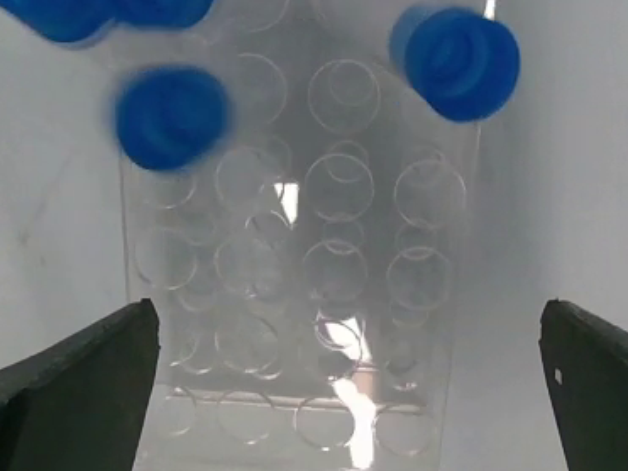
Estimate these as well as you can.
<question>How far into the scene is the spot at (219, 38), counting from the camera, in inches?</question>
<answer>It's roughly 6.3 in from the lens.</answer>
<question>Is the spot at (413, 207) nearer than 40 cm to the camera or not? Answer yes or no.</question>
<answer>yes</answer>
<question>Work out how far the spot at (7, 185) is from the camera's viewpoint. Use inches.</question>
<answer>About 7.1 in from the camera.</answer>
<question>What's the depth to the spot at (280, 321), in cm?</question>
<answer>17.8 cm or so.</answer>
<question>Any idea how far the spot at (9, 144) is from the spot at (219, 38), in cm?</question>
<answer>Around 6.3 cm.</answer>
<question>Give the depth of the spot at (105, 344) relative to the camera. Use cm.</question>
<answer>Around 12.1 cm.</answer>
